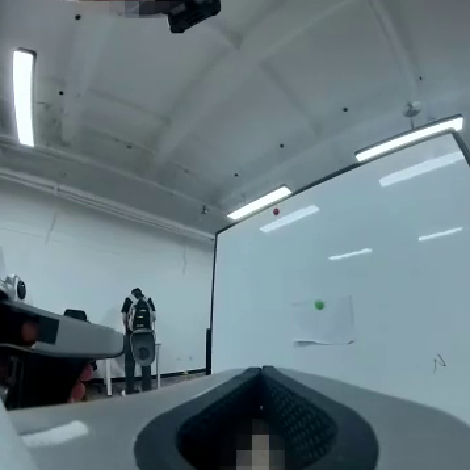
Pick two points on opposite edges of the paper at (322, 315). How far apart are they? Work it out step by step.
Physical span ≈ 14.5 cm
Edge pixels: (321, 299), (324, 345)
Apparent span = √((324 - 321)² + (345 - 299)²) = 46 px
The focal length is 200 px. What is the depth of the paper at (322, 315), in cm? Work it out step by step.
Distance from the camera = focal length · physical span / apparent span = 200 · 14.5 / 46 = 63.0 cm
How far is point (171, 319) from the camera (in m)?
3.21
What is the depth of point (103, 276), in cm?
257.3
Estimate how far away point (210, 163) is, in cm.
308.9
